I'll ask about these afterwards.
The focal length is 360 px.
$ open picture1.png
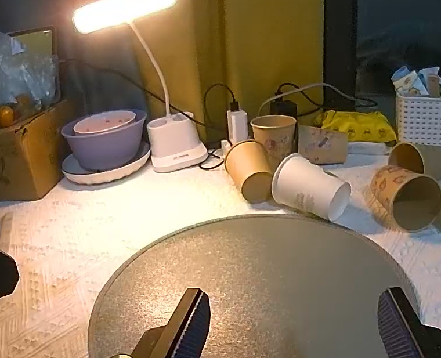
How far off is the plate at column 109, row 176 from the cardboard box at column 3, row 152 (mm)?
203 mm
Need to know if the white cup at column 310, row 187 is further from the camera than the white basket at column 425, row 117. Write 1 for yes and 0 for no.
0
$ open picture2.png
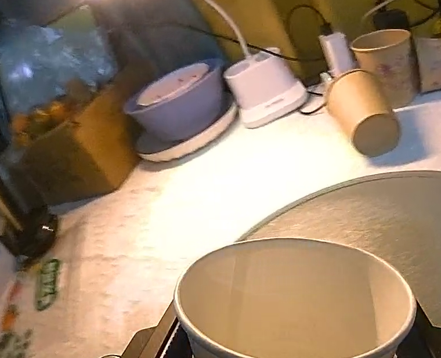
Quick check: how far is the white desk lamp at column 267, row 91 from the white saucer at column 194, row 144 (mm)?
133 mm
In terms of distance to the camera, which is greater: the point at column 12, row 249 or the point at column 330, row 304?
the point at column 12, row 249
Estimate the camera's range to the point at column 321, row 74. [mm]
505 mm
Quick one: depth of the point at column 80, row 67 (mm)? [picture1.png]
700 mm
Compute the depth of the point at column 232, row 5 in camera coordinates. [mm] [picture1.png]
576 mm
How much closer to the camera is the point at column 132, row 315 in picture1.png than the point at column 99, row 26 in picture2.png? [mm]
268 mm
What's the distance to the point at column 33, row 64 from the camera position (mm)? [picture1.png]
615 mm
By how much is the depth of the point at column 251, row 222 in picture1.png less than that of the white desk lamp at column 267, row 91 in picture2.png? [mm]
69 mm
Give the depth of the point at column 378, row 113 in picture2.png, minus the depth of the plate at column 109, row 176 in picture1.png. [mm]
-296 mm
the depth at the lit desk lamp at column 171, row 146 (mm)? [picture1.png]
663 mm
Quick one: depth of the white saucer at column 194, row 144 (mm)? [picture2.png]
507 mm
